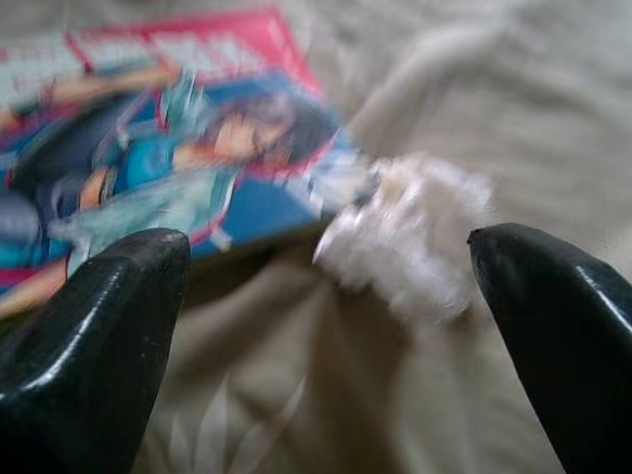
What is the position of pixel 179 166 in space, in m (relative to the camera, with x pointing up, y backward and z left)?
(0.029, -0.180, 0.056)

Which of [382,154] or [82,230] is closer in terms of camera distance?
[82,230]

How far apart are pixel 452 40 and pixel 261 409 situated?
0.216m

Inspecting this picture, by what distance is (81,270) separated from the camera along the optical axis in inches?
2.85

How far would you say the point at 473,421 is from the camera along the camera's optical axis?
14.9 centimetres

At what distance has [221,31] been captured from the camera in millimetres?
230

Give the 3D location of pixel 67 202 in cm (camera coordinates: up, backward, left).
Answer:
(1.3, -17.0, 9.6)

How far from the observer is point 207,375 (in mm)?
154

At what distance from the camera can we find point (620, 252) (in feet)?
0.603

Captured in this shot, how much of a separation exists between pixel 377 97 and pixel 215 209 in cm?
10.8

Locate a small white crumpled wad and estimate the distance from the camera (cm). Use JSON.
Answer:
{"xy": [409, 231], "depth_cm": 15.6}

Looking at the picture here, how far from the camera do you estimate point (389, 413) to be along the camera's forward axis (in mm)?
148

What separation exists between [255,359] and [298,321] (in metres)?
0.020

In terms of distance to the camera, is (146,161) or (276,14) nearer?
(146,161)

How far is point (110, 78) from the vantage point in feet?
0.681

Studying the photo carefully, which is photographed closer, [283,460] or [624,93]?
[283,460]

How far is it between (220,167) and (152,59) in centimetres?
8.2

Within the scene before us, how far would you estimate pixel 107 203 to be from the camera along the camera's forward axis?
0.170 m
